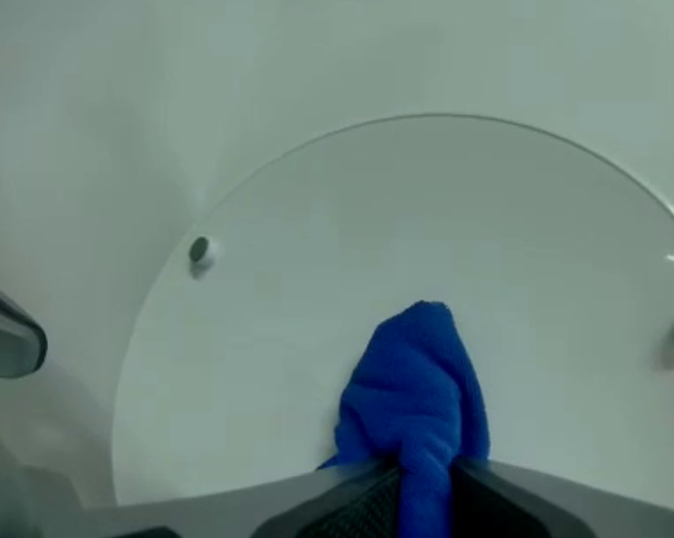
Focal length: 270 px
Query: Range to the cloth, in cm?
Result: 9.3 centimetres.
Query: Depth reading at pixel <447, 455>, in cm?
Result: 7.6 centimetres.
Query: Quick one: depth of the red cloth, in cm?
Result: Can't see any red cloth.
